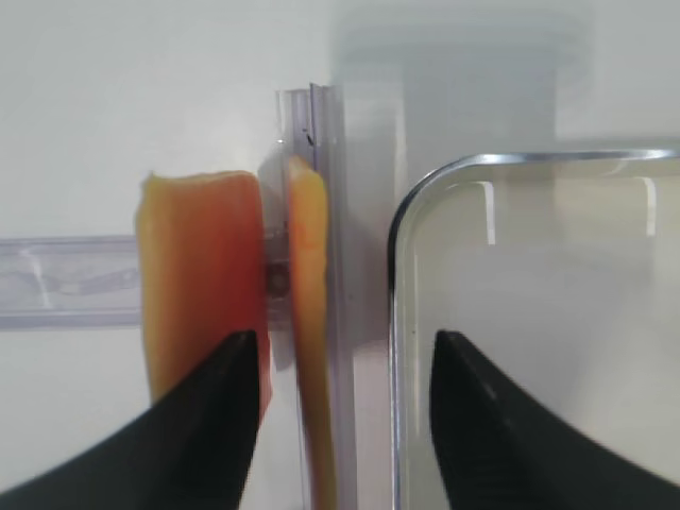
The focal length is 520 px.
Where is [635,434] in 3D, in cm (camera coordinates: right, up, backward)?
(11.2, -7.7, -20.0)

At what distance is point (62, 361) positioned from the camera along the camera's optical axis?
0.202 metres

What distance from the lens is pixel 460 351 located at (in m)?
0.104

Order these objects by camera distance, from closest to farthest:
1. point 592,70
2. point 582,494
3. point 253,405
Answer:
point 582,494 → point 253,405 → point 592,70

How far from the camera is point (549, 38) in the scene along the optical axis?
0.170 m

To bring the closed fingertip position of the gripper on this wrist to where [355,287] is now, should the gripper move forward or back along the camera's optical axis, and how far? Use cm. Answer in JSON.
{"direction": "forward", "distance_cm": 7.1}

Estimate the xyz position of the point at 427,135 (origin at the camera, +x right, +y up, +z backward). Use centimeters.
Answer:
(3.0, 3.3, -17.9)

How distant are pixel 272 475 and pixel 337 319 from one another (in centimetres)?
7.2

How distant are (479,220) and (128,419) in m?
0.156

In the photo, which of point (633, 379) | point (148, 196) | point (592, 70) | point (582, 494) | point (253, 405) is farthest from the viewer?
point (633, 379)

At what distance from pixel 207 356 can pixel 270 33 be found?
11.5 centimetres

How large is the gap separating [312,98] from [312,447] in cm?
11.4

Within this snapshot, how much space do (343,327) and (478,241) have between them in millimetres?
59

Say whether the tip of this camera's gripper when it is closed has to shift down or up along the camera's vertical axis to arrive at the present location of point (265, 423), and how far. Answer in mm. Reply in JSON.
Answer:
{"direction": "down", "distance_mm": 48}

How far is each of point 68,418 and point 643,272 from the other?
0.736 ft

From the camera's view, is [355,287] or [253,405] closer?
[253,405]

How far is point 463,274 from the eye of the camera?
191 mm

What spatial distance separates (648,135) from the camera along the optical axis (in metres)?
0.175

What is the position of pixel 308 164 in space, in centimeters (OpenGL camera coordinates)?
(-1.1, 2.4, -18.2)

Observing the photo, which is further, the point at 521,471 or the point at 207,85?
the point at 207,85

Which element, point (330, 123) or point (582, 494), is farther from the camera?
point (330, 123)

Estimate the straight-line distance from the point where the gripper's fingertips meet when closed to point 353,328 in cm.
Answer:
7.5

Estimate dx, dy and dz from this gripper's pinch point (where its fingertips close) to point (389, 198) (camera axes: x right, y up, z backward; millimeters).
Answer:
(16, 40, -63)

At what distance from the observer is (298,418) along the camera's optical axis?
20.6 cm

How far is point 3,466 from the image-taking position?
0.213m

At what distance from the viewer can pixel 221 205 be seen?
124mm

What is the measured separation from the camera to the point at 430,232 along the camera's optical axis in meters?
0.188
